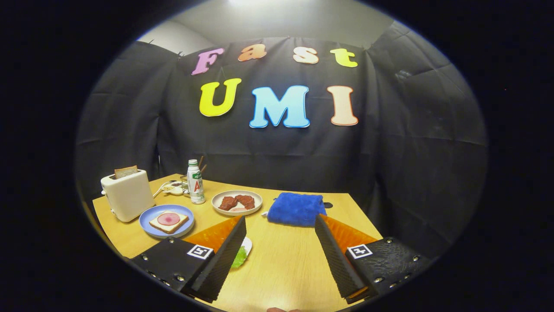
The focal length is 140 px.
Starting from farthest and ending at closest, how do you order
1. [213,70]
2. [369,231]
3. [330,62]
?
[213,70], [330,62], [369,231]

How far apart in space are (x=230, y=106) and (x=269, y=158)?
460 millimetres

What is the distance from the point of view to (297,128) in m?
0.781

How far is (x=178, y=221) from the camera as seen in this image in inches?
11.49

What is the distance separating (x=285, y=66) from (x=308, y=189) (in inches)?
36.88

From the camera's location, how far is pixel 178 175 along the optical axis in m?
0.823

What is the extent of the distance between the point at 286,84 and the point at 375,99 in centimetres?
59.8

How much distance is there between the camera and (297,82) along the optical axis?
2.435 feet

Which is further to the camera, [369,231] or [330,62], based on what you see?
[330,62]

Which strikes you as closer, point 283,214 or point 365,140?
point 283,214

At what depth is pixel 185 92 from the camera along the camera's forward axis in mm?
783

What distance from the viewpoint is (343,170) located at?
0.786m

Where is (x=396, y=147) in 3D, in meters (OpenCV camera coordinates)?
(0.676, -0.072, 0.604)

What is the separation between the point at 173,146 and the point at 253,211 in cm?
87.7

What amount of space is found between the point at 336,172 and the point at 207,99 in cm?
102.3

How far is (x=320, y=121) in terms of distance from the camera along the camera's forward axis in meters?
0.760

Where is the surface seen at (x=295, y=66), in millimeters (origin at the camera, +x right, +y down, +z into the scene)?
(95, -699, 727)

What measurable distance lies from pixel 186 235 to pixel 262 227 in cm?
25.1

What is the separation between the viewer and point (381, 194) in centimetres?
69.5

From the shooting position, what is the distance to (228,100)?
31.25 inches

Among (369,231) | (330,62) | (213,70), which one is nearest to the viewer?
(369,231)

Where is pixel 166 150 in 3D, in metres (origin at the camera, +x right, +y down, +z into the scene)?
(-0.929, -0.072, 0.838)

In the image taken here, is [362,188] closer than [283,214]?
No
